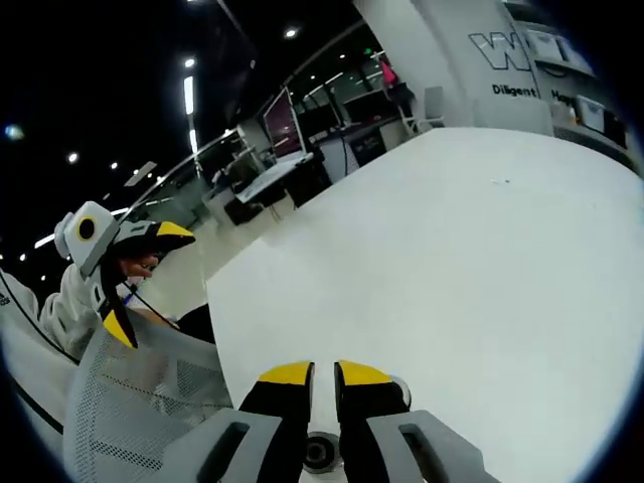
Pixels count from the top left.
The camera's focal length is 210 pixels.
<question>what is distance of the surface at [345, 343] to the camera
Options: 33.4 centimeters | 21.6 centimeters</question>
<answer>21.6 centimeters</answer>
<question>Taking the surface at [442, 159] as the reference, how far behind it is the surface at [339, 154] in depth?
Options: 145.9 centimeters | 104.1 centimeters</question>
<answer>145.9 centimeters</answer>
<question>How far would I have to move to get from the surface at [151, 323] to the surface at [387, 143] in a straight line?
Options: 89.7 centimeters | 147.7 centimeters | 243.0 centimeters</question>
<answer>243.0 centimeters</answer>
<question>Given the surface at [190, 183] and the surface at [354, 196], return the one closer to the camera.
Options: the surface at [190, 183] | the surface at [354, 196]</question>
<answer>the surface at [354, 196]</answer>
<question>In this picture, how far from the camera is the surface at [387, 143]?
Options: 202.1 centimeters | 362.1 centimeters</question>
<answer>202.1 centimeters</answer>
